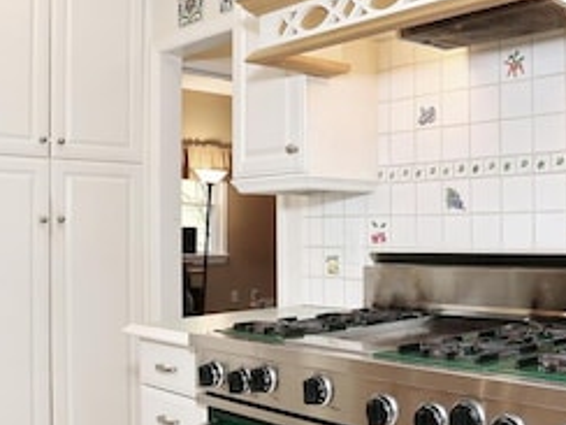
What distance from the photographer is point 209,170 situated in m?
7.19

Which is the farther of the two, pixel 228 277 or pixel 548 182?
pixel 228 277

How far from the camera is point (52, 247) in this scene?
338 centimetres

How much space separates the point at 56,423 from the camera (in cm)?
337

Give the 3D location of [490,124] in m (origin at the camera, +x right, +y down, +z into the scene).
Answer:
(0.61, -0.26, 2.13)

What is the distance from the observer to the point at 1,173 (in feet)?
10.7

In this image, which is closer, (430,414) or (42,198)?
(430,414)

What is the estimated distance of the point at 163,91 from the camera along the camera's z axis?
363 centimetres

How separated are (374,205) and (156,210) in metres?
1.44

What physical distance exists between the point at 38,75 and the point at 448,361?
2479 millimetres

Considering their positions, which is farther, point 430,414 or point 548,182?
point 548,182

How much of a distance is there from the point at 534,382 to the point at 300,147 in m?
1.23

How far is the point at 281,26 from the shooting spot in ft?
6.81

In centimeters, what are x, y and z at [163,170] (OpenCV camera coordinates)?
(-54, -19, 363)

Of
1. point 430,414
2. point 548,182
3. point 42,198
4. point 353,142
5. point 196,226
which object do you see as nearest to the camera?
point 430,414

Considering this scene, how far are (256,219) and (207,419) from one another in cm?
560

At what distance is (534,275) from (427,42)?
28.3 inches

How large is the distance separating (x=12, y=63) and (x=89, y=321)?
44.6 inches

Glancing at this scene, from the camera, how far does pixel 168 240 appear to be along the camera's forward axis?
3654 mm

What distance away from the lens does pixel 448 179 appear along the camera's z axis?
7.36ft

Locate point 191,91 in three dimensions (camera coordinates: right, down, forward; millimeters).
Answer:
(-818, -1127, 7270)

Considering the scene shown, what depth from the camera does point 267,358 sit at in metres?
1.82

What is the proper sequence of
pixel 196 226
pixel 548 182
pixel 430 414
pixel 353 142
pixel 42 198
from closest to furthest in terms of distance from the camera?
pixel 430 414 < pixel 548 182 < pixel 353 142 < pixel 42 198 < pixel 196 226
